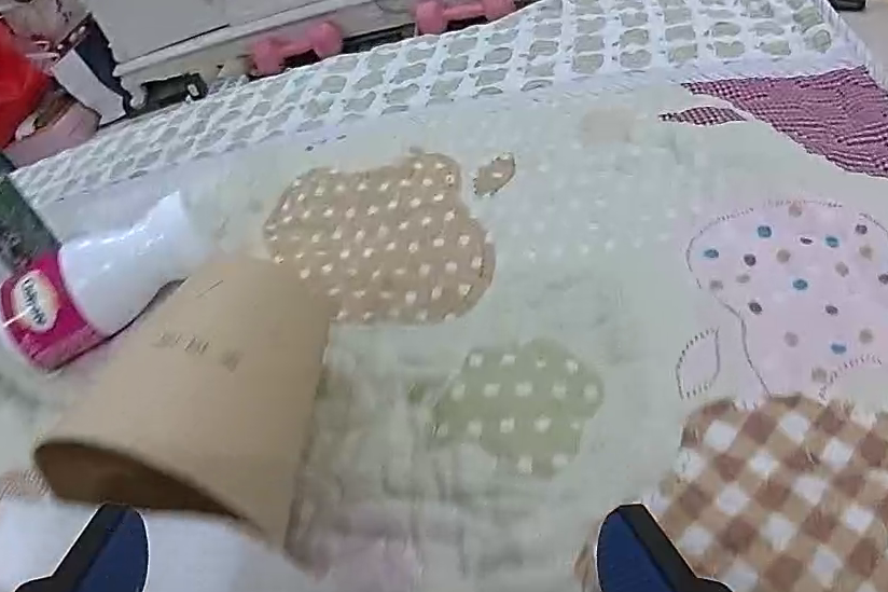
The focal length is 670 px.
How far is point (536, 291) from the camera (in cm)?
23.0
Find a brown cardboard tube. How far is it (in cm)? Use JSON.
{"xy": [197, 412], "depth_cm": 16.3}
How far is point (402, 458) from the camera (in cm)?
20.3
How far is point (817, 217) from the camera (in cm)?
20.1
